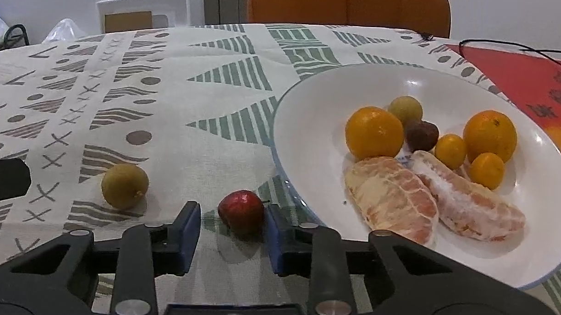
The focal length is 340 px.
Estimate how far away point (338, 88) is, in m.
0.24
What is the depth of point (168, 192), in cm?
19.7
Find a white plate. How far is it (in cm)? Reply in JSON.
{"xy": [311, 155], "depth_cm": 19.6}
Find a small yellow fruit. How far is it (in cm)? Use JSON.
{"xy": [452, 147], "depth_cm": 19.0}
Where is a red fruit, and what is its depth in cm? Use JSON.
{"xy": [240, 209], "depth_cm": 16.5}
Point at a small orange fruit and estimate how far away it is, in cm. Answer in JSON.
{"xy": [490, 130], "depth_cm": 18.0}
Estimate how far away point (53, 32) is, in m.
1.43
